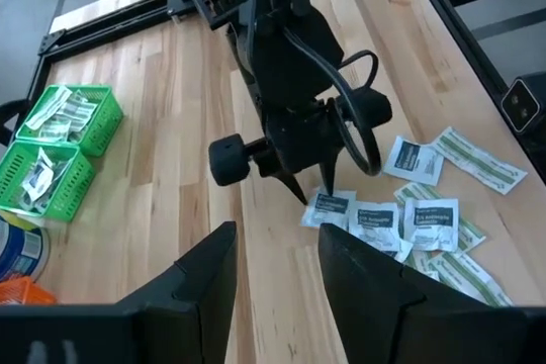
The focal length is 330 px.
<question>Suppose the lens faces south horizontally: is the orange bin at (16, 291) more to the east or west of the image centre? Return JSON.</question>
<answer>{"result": "east"}</answer>
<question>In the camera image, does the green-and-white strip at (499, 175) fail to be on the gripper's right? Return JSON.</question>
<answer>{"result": "no"}</answer>
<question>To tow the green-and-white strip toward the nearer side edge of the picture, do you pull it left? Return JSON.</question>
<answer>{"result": "no"}</answer>
